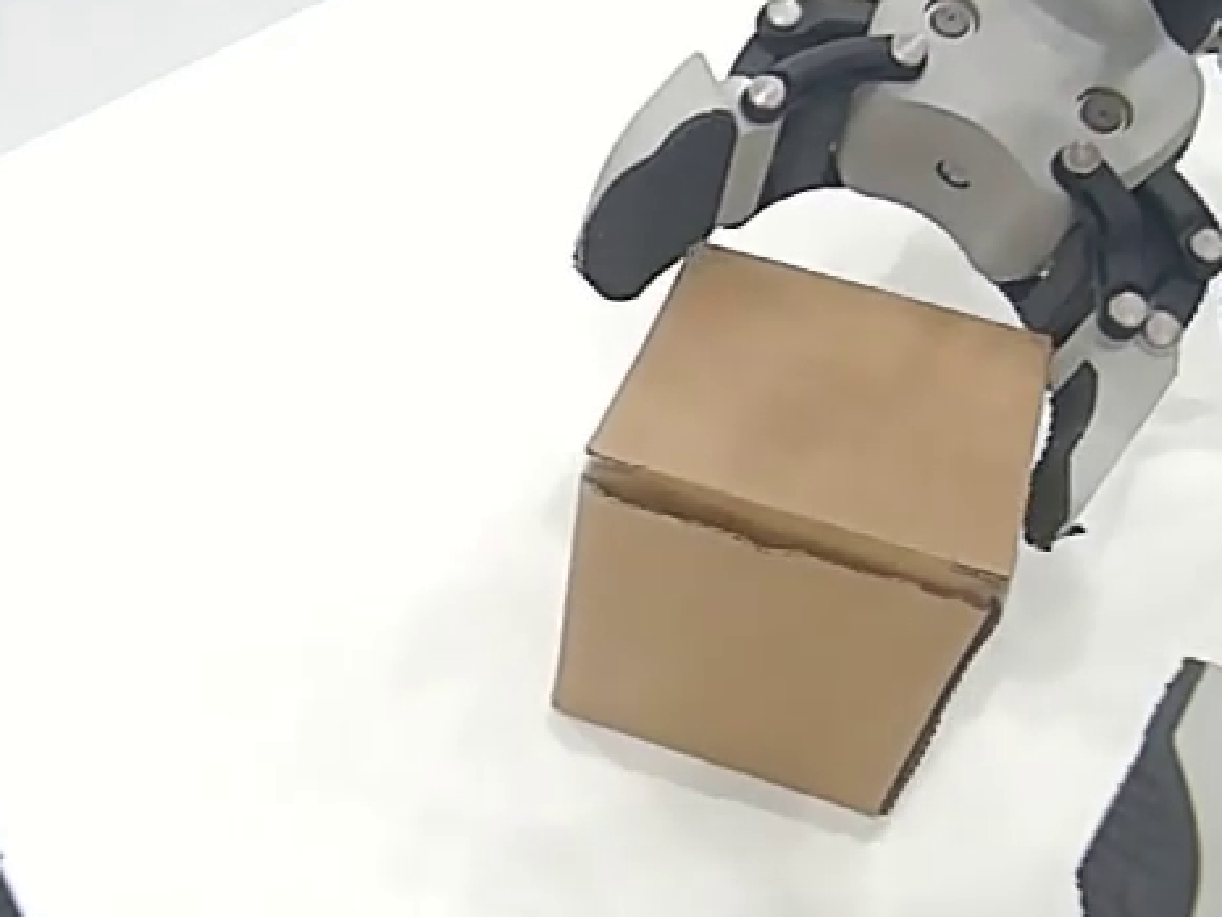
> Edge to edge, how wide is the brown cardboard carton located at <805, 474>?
3.1 inches
